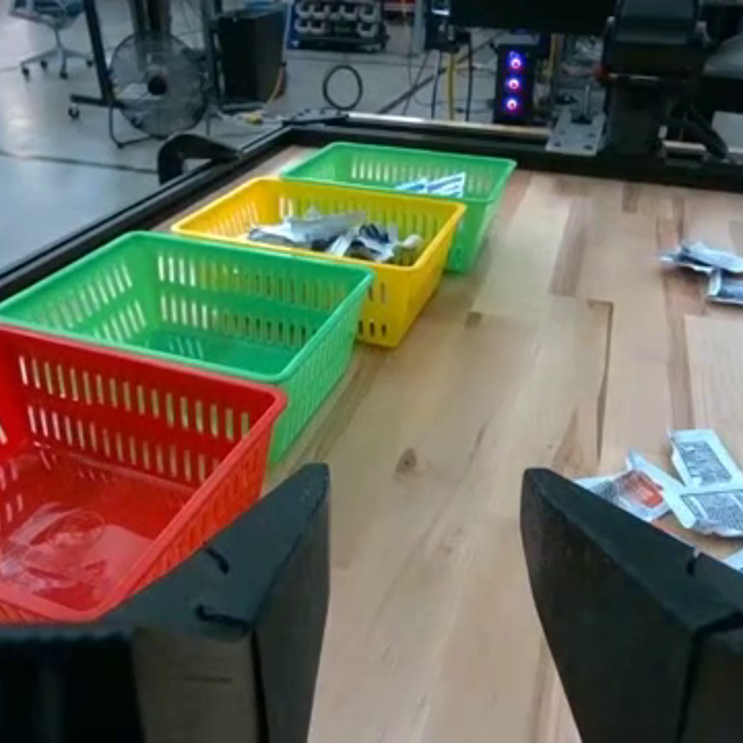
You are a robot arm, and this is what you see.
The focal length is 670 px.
Hey, is the red basket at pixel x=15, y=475 within 5 inches of your fingertips right now? Yes or no? Answer: No.
